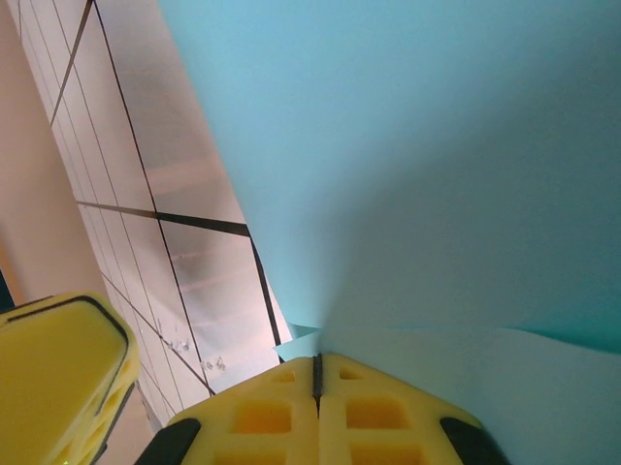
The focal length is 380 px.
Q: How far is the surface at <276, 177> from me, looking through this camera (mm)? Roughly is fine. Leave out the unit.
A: 90
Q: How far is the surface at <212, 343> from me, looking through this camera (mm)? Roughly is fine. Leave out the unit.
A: 178
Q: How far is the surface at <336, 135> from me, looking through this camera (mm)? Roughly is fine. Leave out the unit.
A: 69
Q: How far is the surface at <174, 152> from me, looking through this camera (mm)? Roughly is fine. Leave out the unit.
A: 142
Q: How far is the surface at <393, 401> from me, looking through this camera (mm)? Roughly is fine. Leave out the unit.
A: 70
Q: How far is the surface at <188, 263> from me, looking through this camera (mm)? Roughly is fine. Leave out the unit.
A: 171
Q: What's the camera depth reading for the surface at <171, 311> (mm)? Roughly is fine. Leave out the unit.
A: 233
